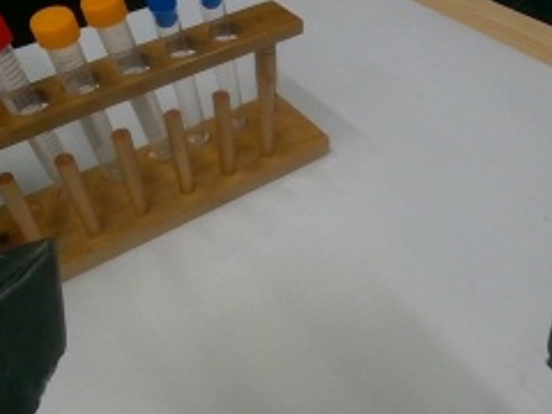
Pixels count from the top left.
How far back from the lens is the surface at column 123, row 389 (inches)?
9.3
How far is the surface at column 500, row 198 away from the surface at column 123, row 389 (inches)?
9.8
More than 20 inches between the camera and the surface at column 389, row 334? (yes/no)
no
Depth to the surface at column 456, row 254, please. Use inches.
11.4
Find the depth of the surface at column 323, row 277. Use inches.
11.1
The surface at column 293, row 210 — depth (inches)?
12.5
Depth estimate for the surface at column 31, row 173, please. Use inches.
13.6
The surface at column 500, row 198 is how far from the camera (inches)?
12.6
